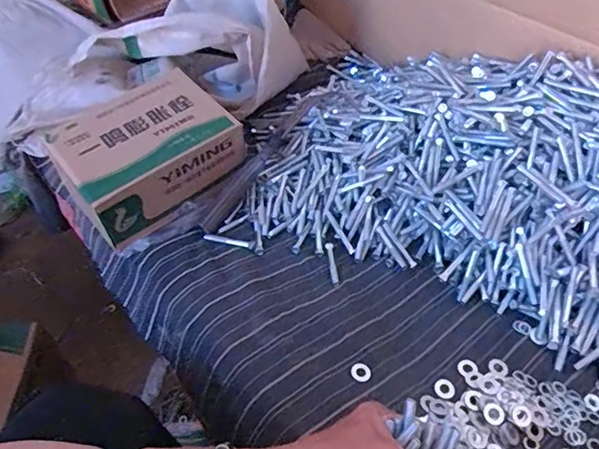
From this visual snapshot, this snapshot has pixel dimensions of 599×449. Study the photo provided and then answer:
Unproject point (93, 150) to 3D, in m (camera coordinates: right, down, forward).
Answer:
(-0.215, -0.078, 0.520)

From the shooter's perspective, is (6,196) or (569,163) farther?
(6,196)

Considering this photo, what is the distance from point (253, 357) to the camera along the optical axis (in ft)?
1.45

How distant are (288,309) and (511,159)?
0.27 m

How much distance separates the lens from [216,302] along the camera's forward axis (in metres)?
0.48

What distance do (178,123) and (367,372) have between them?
0.33 m

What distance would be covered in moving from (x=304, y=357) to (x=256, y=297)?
0.08 meters

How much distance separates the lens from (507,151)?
1.669ft

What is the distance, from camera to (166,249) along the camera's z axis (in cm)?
53.9

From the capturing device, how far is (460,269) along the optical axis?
49.9 cm

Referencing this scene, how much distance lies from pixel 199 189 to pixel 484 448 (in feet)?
1.25

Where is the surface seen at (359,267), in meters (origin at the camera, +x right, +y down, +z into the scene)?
(0.063, 0.045, 0.520)

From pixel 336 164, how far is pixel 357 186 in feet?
0.15

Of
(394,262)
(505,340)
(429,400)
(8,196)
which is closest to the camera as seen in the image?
(429,400)

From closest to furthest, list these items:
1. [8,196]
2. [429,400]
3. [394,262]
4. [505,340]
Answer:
[429,400] < [505,340] < [394,262] < [8,196]

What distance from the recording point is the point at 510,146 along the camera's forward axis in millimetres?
510

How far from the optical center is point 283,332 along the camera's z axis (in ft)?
1.49

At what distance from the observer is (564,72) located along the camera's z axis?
53.0 cm

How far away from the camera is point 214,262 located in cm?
51.9

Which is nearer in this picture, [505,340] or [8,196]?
[505,340]

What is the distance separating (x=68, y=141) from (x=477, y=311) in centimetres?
45.5

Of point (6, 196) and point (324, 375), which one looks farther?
point (6, 196)

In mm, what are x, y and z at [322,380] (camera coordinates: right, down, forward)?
(19, 134, 425)
